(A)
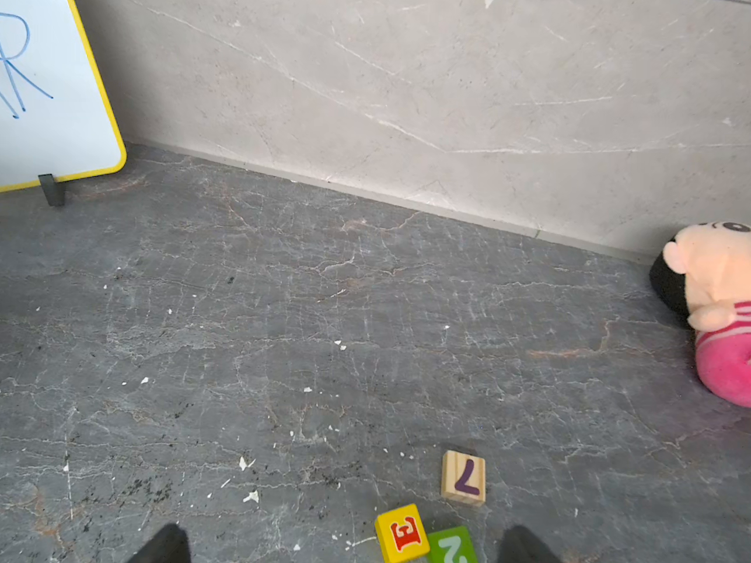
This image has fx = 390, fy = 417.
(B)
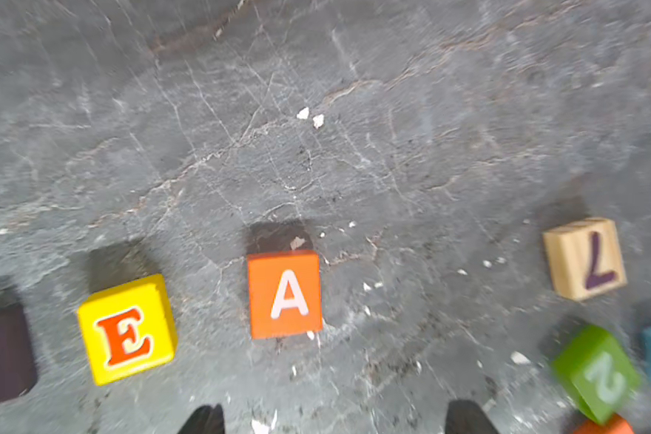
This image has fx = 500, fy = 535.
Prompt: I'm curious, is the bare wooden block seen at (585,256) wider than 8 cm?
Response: No

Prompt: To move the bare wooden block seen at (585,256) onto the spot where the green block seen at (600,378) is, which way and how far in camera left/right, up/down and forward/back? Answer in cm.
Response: Right by 0.6 cm; down by 5.4 cm; back by 0.2 cm

